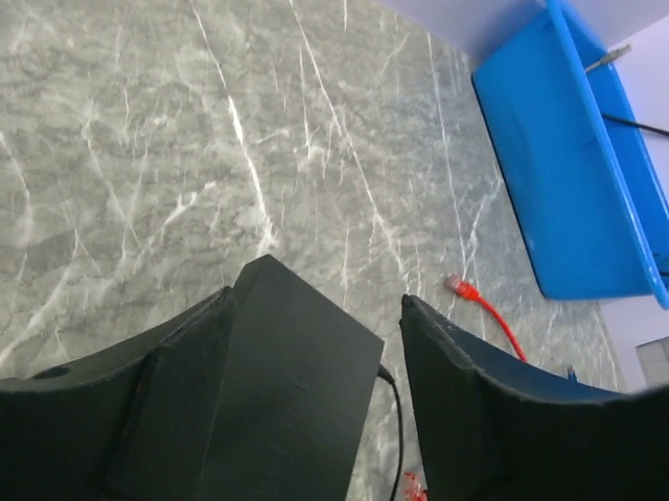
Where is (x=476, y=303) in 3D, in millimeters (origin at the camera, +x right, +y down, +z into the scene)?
(141, 50, 404)

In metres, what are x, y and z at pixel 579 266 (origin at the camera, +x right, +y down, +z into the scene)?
(0.289, 0.016, 0.475)

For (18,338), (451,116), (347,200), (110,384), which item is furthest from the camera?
(451,116)

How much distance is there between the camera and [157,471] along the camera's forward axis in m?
0.087

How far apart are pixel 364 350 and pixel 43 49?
231mm

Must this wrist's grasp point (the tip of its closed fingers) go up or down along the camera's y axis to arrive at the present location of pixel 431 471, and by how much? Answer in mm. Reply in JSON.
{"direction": "down", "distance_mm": 39}

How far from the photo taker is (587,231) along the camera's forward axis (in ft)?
1.515

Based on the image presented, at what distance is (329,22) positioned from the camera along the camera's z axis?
36.8 centimetres

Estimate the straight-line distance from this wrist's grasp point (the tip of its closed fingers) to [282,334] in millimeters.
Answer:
71

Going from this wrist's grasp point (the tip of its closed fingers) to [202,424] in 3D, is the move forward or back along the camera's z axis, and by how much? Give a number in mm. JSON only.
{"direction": "back", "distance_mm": 34}

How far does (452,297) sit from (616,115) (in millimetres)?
524

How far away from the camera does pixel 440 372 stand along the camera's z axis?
9.7 cm

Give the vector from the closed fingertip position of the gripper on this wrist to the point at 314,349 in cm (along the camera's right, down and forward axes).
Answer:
(-0.4, 3.5, 7.5)

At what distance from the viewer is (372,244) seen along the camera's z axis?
32.2 cm

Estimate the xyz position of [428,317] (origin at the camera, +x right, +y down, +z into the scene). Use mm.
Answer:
(27, 18, 116)

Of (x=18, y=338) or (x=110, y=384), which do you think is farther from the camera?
(x=18, y=338)

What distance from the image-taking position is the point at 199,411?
0.112 metres

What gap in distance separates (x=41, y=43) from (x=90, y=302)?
12.9cm

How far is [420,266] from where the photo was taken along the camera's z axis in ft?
1.173

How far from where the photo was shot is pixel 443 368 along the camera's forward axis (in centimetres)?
9.4

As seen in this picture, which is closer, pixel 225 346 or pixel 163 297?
pixel 225 346

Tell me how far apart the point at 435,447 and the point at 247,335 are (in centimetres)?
11.9

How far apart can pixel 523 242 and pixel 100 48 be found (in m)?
0.492

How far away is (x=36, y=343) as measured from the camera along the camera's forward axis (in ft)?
0.536

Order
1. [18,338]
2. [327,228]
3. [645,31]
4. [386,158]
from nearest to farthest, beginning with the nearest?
[18,338]
[327,228]
[386,158]
[645,31]

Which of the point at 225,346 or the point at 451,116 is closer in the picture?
the point at 225,346

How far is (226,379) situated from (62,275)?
0.085 meters
